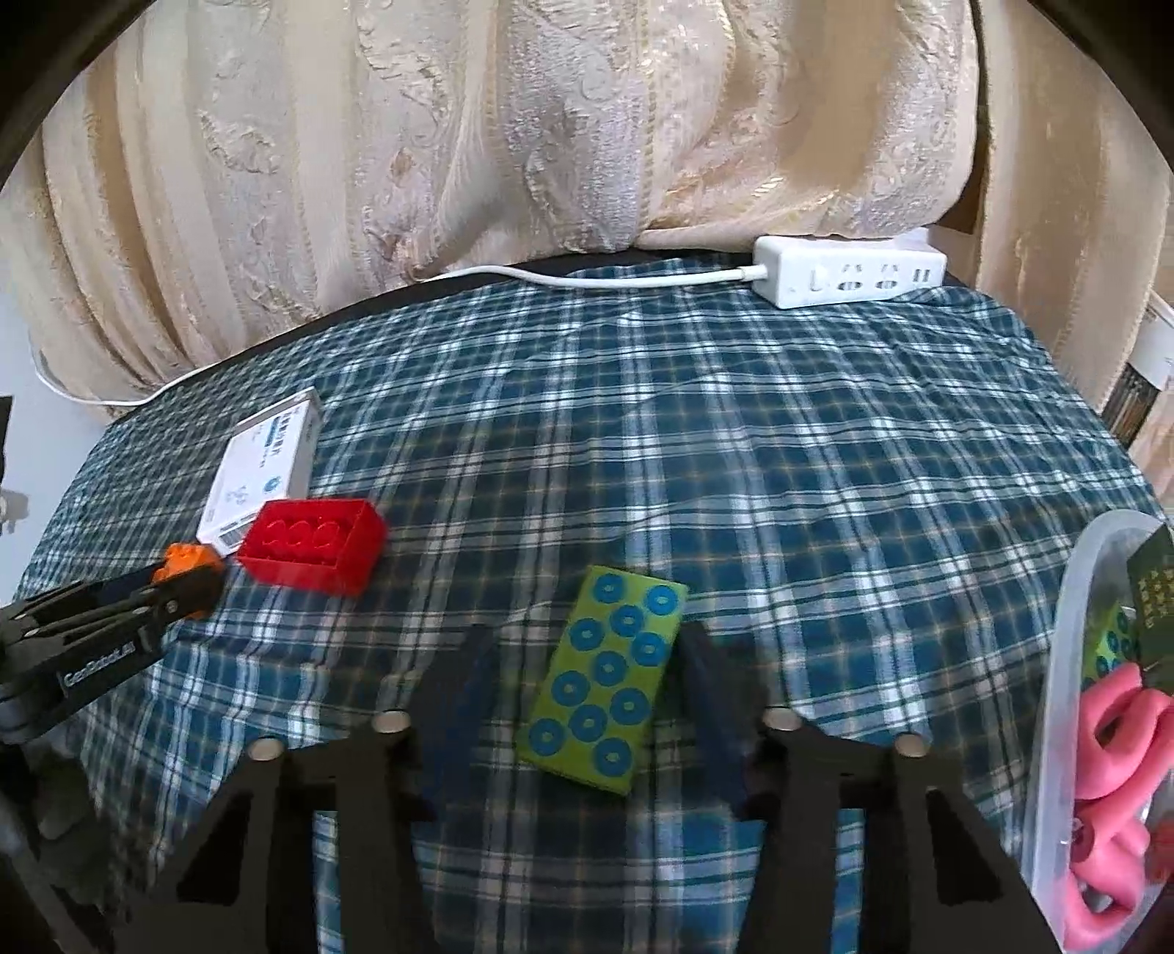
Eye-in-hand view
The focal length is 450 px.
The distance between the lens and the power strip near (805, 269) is 23.5 cm.
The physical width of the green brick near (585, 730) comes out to 3.0 cm.
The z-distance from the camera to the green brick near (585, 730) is 10.6 cm.
